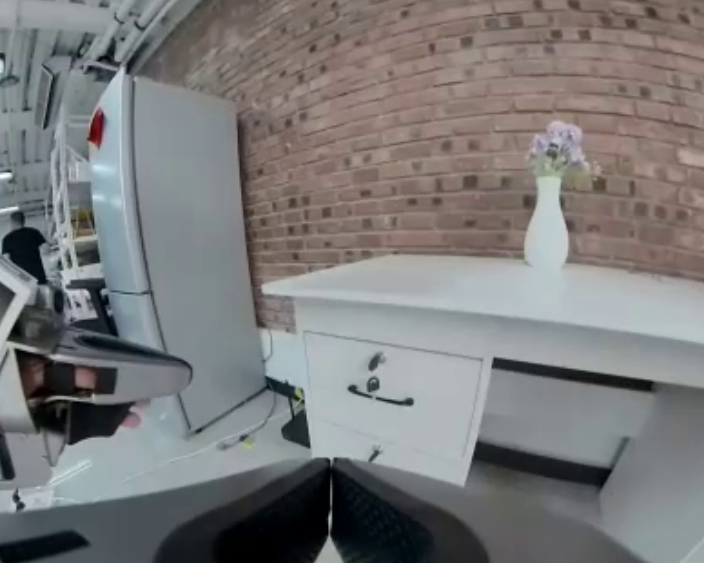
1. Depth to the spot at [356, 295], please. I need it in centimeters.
34 centimeters.
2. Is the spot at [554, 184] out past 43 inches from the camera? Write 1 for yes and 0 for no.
0
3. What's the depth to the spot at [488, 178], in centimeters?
78 centimeters.
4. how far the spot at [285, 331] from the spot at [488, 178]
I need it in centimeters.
107 centimeters.
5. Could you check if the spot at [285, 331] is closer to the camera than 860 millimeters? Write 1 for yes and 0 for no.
0
